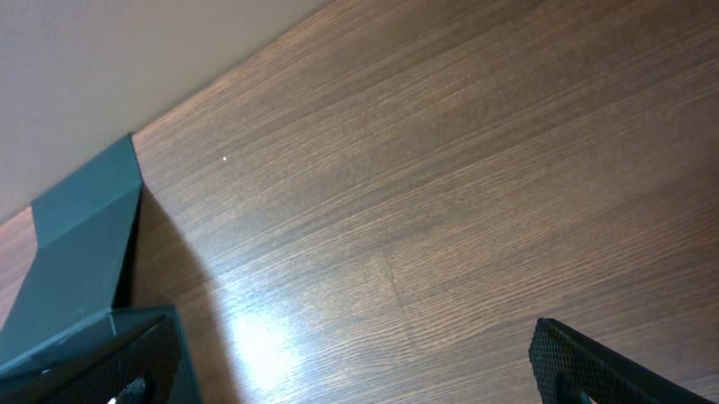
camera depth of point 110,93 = 16.5 inches
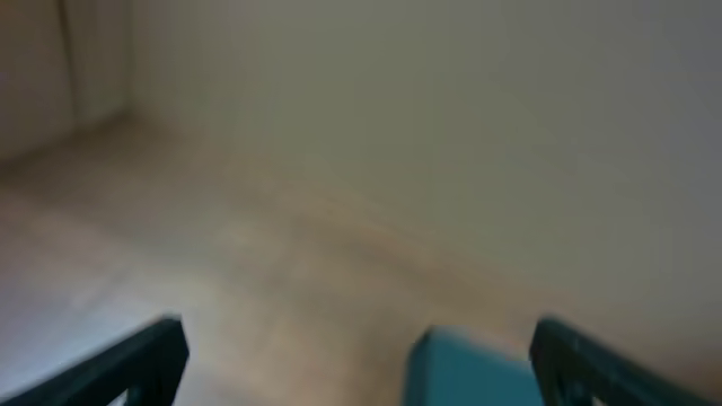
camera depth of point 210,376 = 16.6 inches
